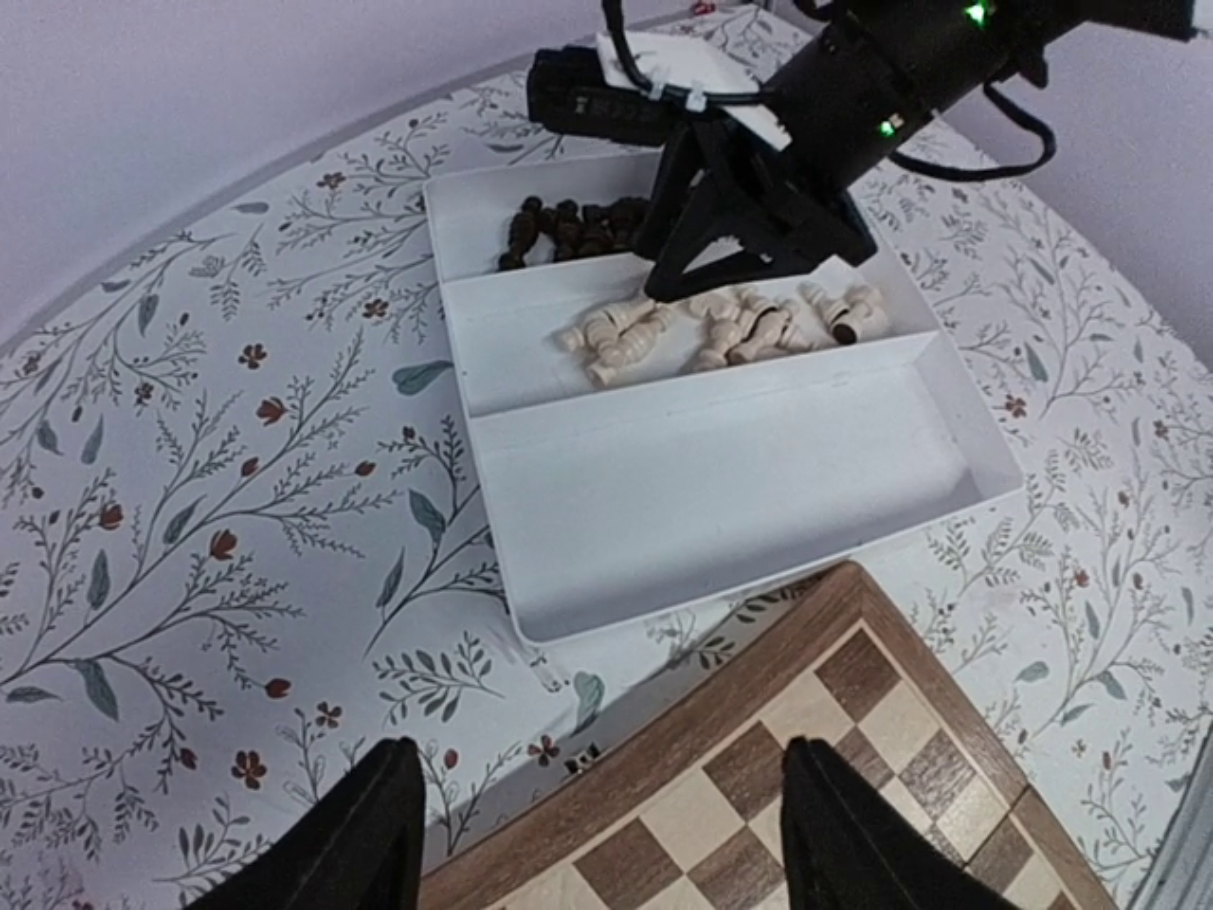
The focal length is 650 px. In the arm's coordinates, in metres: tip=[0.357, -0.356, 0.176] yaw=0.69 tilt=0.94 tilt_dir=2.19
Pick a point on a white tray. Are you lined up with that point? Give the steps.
White tray: pixel (647, 497)
Where the gripper would land if lowered straight down: (559, 769)
Offset right in the picture ≈ 0.038 m
Offset up in the picture ≈ 0.123 m
Picture right, in the arm's axes = (cos(yaw), sin(yaw)) = (cos(0.69), sin(0.69)) = (0.771, 0.637)
Picture up, in the arm's axes = (-sin(yaw), cos(yaw)) = (-0.637, 0.771)
Move = offset right * picture right + offset up * picture up = 0.038 * (0.771, 0.637) + 0.123 * (-0.637, 0.771) = (-0.049, 0.119) m
Goal = tip + move = (0.357, -0.356) + (-0.049, 0.119) = (0.308, -0.237) m
Distance to move = sqrt((-0.049)^2 + 0.119^2) = 0.129 m
Lined up (within 0.02 m)? 0.129 >= 0.02, so no
